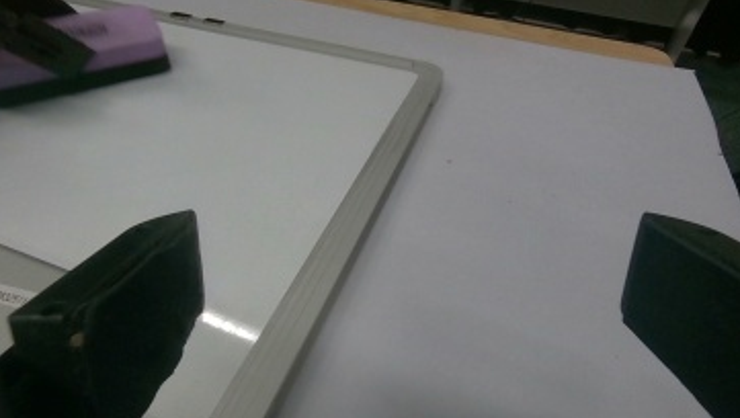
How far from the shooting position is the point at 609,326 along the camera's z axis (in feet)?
0.604

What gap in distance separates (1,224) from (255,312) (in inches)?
5.30

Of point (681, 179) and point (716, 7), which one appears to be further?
point (716, 7)

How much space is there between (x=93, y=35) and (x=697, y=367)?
34.4cm

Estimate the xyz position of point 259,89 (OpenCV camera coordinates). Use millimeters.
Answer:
(-76, -82, 303)

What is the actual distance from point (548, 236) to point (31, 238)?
9.58 inches

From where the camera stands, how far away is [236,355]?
166 mm

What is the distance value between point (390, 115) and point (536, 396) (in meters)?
0.184

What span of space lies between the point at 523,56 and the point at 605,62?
2.71 inches

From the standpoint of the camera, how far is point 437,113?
0.299 meters

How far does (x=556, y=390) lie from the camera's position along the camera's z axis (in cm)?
16.4

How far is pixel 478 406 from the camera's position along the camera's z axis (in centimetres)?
15.8

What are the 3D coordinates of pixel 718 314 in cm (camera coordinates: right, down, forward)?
(5.4, 1.6, 6.9)

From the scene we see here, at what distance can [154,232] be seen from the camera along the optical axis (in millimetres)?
75

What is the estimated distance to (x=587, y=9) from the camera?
151.2 cm

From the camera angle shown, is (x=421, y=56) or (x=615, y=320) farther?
(x=421, y=56)

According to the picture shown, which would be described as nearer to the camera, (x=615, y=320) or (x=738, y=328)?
(x=738, y=328)

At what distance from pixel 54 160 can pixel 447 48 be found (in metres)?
0.296

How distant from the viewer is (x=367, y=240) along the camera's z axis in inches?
8.37

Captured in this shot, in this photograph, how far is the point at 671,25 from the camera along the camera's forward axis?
144.6 cm

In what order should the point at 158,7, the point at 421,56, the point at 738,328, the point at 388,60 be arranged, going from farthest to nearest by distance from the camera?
the point at 158,7 > the point at 421,56 > the point at 388,60 > the point at 738,328

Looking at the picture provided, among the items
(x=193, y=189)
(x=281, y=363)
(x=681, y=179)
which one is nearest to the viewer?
(x=281, y=363)

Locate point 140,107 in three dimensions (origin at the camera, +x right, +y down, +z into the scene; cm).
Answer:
(-14.6, -6.5, 28.0)
